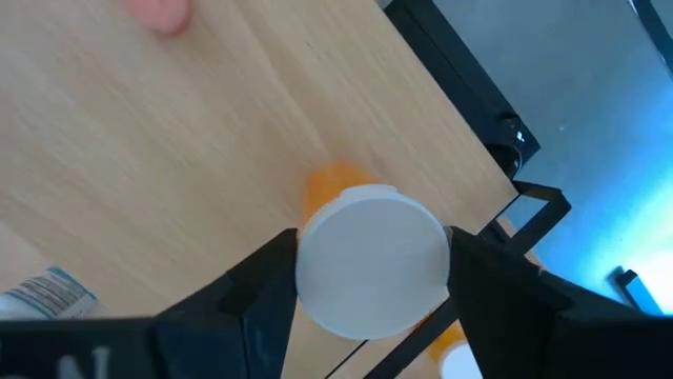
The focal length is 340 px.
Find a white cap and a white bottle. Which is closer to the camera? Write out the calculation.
White cap: pixel (372, 259), depth: about 9.5 cm
White bottle: pixel (49, 296), depth: about 26.3 cm
Comparison: 9.5 < 26.3
Closer: white cap
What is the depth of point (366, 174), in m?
0.17
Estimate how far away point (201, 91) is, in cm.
15.5
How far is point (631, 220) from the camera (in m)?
0.86
